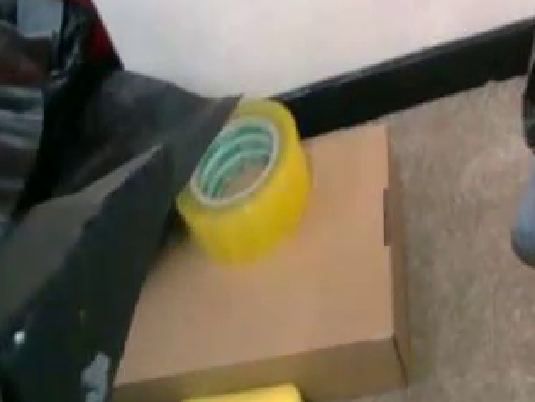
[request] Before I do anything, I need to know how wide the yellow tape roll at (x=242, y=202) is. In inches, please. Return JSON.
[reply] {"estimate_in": 4.0}
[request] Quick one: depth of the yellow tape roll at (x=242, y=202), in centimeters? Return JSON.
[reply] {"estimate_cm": 46.3}
